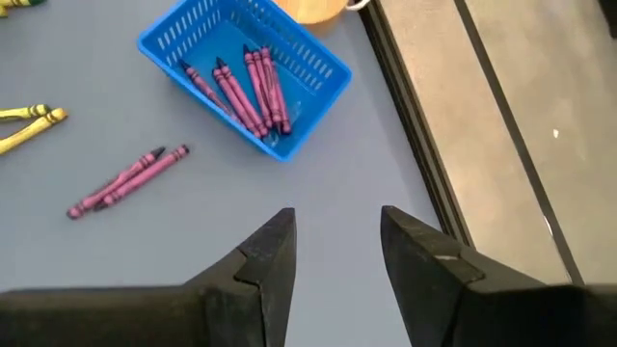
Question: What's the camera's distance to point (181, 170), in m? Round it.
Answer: 0.29 meters

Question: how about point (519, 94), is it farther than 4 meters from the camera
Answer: No

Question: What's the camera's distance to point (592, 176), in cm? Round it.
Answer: 165 centimeters

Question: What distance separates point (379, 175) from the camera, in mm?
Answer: 349 millimeters

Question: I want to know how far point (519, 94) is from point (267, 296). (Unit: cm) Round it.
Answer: 192 centimeters

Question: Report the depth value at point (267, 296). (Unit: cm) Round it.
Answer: 7 centimeters

